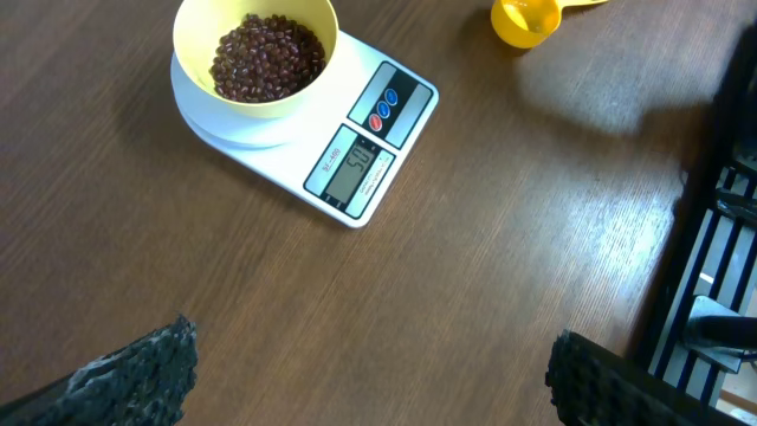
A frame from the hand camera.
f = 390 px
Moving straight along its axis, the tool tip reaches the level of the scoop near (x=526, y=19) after 0.351m.
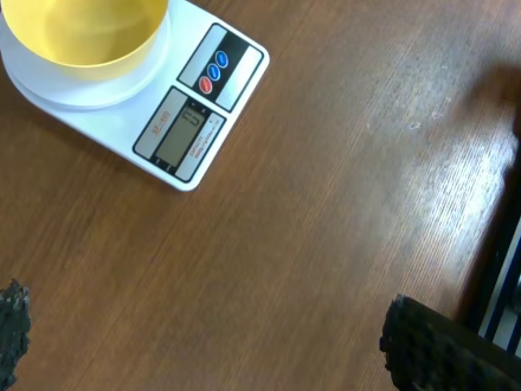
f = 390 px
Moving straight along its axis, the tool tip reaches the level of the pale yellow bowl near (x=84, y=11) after 0.276m.
